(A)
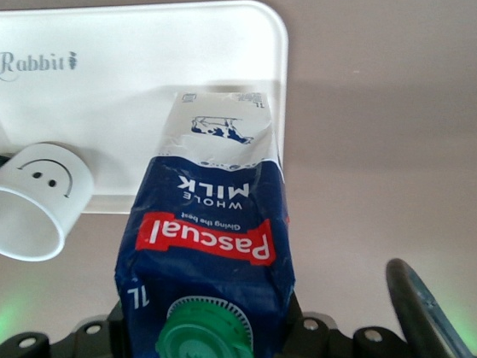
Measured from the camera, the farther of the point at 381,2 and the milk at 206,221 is the point at 381,2.
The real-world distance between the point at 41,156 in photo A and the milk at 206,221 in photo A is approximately 10.7 inches.
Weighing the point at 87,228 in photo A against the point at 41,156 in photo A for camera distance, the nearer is the point at 41,156 in photo A.
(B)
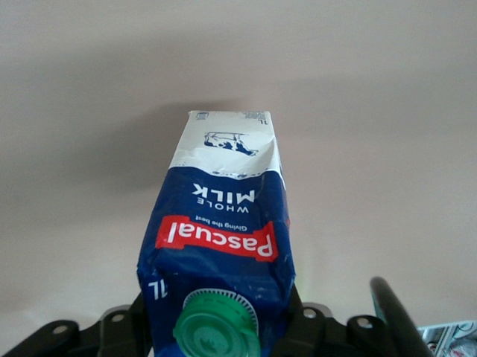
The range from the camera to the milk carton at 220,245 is 4.9 inches.
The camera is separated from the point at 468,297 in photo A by 18.3 inches.
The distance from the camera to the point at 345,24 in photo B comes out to 13.6 inches.
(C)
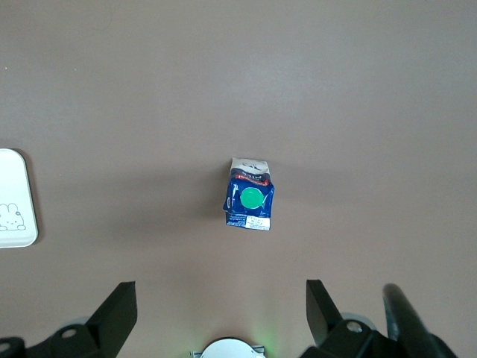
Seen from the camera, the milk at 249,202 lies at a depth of 17.1 inches.
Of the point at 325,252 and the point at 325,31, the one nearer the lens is the point at 325,31.
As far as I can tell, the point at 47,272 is 26.4 inches from the camera.
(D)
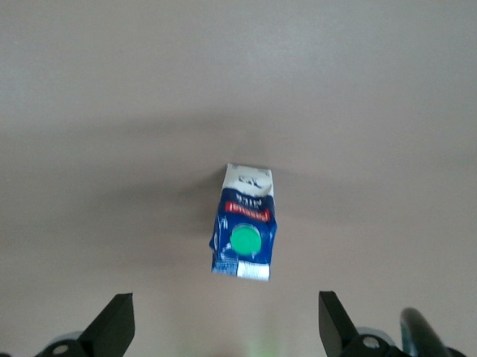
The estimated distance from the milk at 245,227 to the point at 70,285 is 17.7 inches.
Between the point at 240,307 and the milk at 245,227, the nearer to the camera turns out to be the milk at 245,227.
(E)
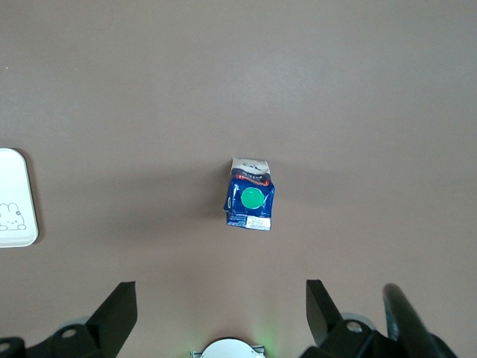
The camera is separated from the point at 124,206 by 25.4 inches.
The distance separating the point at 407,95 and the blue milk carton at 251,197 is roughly 17.2 inches.
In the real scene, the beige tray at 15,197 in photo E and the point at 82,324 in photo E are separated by 26.6 inches, point to point.
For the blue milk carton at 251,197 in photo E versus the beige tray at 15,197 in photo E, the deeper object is the beige tray.
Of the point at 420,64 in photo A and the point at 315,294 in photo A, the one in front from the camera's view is the point at 420,64 in photo A.
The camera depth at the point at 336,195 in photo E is 25.8 inches.
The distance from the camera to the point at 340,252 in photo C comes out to 26.9 inches.
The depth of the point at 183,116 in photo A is 8.8 inches.
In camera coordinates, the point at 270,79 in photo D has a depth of 19.4 inches.
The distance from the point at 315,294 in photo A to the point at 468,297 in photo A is 8.3 inches.
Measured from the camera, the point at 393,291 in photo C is 7.8 inches away.
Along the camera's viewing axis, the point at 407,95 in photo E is 24.1 inches out.
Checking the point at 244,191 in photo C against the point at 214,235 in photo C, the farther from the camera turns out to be the point at 214,235 in photo C.
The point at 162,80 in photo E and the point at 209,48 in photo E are 4.6 inches apart.
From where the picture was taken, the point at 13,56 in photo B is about 13.3 inches away.
